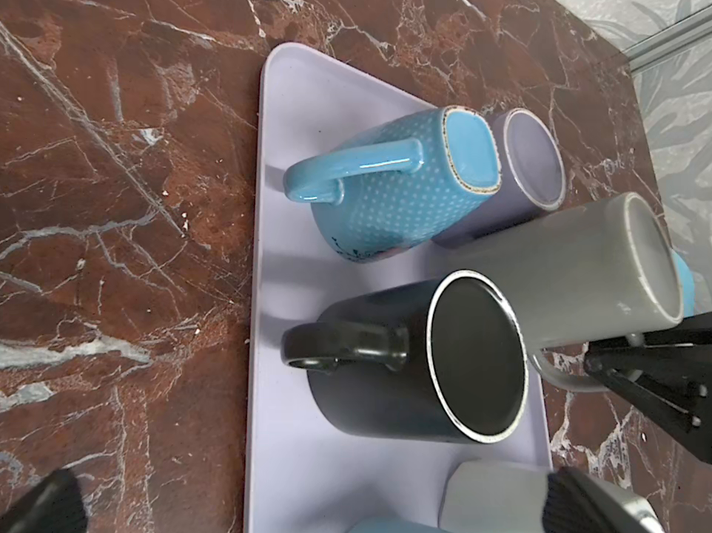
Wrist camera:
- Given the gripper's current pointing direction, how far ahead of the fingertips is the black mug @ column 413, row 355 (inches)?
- approximately 4.7 in
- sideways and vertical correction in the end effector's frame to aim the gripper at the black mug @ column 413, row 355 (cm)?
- 4.9 cm right, then 7.3 cm down
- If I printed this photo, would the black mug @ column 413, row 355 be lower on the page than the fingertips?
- no
